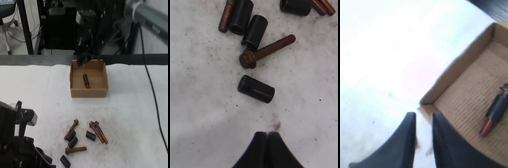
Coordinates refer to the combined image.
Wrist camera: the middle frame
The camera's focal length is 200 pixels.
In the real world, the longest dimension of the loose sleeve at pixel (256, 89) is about 36 mm.
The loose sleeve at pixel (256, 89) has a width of 17 mm.
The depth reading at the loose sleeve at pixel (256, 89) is 194 mm.
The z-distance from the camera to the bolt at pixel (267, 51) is 212 mm.
